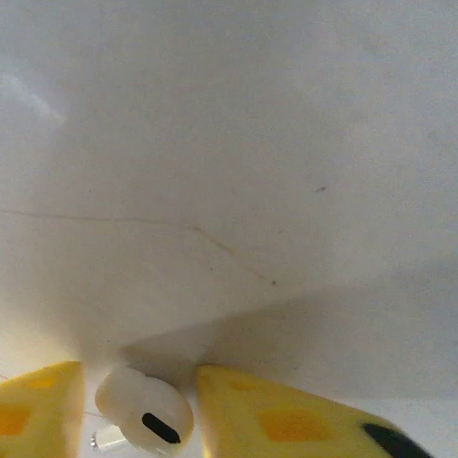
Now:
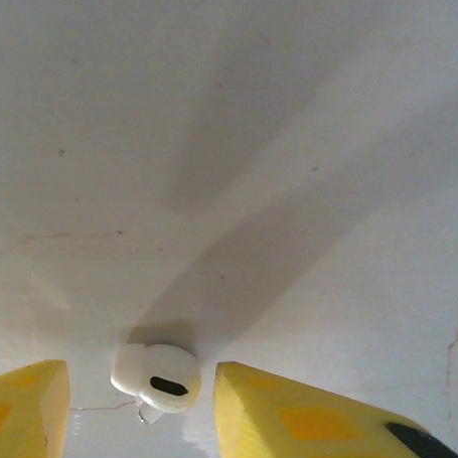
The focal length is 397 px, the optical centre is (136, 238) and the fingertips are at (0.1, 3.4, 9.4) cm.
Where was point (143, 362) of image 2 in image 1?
[140, 393]
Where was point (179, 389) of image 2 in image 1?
[173, 435]
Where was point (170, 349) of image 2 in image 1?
[168, 388]
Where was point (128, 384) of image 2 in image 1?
[119, 414]
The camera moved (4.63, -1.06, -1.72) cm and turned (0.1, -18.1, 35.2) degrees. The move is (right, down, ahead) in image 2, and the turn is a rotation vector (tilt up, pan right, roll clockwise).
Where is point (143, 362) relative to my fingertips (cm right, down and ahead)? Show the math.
Same point in image 1: (140, 393)
Lens distortion: small
Without the rotation = (140, 393) rotated by (-0.1, 18.1, -35.2) degrees = (363, 335)
Disparity in x = 363 - 143 = 220 px
Pixels from centre = 363 - 136 = 227 px
Depth = (focal length * move right - pixels from centre * move ahead) / disparity = (397 * 4.63 - 227 * (-1.72)) / 220 = (1838.11 - (-390.44)) / 220 = 2228.55 / 220 = 10.1 cm
Right of the camera = (x - centre x) * depth / focal length = (143 - 136) * 10.1 / 397 = 0.2 cm
Down from the camera = (y - centre y) * depth / focal length = (362 - 238) * 10.1 / 397 = 3.2 cm
From the fingertips = (right, down, depth) - fingertips = (0.2, 3.2, 10.1) - (0.1, 3.4, 9.4) = (0.1, -0.2, 0.7) cm
Between the fingers? maybe
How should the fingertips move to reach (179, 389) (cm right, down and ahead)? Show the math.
Same point in image 1: (173, 435)
Lens distortion: small
Without the rotation = (173, 435) rotated by (-0.1, 18.1, -35.2) degrees = (428, 356)
Disparity in x = 428 - 179 = 249 px
Pixels from centre = 428 - 136 = 292 px
Depth = (focal length * move right - pixels from centre * move ahead) / disparity = (397 * 4.63 - 292 * (-1.72)) / 249 = (1838.11 - (-502.24)) / 249 = 2340.35 / 249 = 9.4 cm
Right of the camera = (x - centre x) * depth / focal length = (179 - 136) * 9.4 / 397 = 1.0 cm
Down from the camera = (y - centre y) * depth / focal length = (389 - 238) * 9.4 / 397 = 3.6 cm
From the fingertips = (right, down, depth) - fingertips = (1.0, 3.6, 9.4) - (0.1, 3.4, 9.4) = (0.9, 0.2, 0.0) cm
Between the fingers? yes
